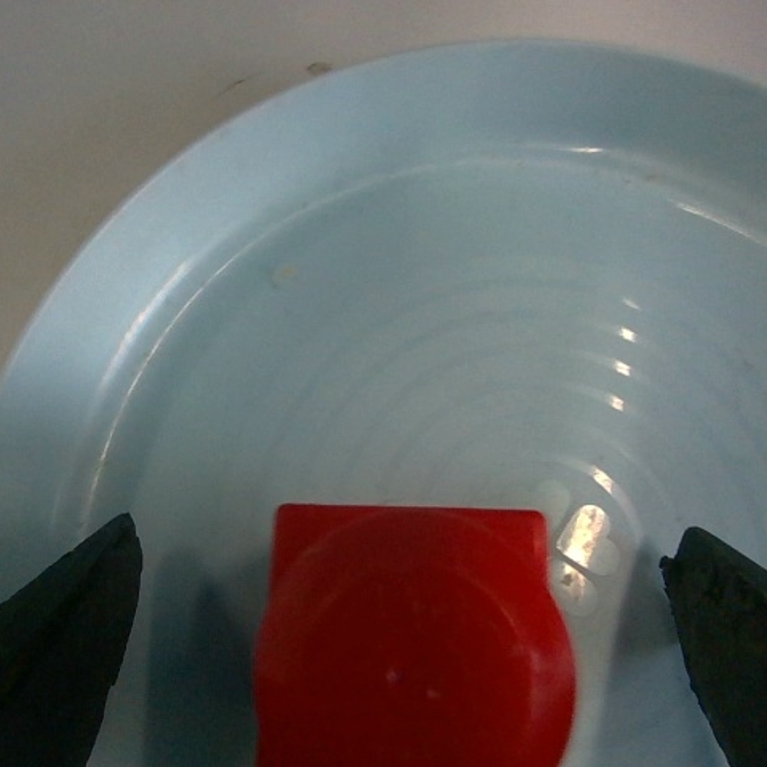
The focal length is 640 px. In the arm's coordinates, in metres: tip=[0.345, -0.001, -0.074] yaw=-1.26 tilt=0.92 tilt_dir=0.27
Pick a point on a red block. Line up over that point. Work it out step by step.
Red block: pixel (414, 635)
Where the gripper would land: (404, 540)
Gap right in the picture: about -0.004 m
Gap up in the picture: about -0.015 m
Picture right, in the arm's axes = (cos(yaw), sin(yaw)) = (cos(-1.26), sin(-1.26)) = (0.306, -0.952)
Picture up, in the arm's axes = (-sin(yaw), cos(yaw)) = (0.952, 0.306)
Move = gap right * picture right + gap up * picture up = -0.004 * (0.306, -0.952) + (-0.015) * (0.952, 0.306) = (-0.016, -0.001) m
Goal = tip + move = (0.345, -0.001) + (-0.016, -0.001) = (0.329, -0.002) m
Length of the move = sqrt((-0.016)^2 + (-0.001)^2) = 0.016 m
Lined up before moving (within 0.02 m)? 0.016 < 0.02, so yes
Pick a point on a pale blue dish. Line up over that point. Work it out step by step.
Pale blue dish: pixel (114, 368)
Where the gripper would land: (404, 540)
Gap right in the picture: about -0.051 m
Gap up in the picture: about 0.031 m
Picture right, in the arm's axes = (cos(yaw), sin(yaw)) = (cos(-1.26), sin(-1.26)) = (0.306, -0.952)
Picture up, in the arm's axes = (-sin(yaw), cos(yaw)) = (0.952, 0.306)
Move = gap right * picture right + gap up * picture up = -0.051 * (0.306, -0.952) + 0.031 * (0.952, 0.306) = (0.014, 0.058) m
Goal = tip + move = (0.345, -0.001) + (0.014, 0.058) = (0.359, 0.057) m
Length of the move = sqrt(0.014^2 + 0.058^2) = 0.060 m
Lined up before moving (within 0.02 m)? 0.060 >= 0.02, so no
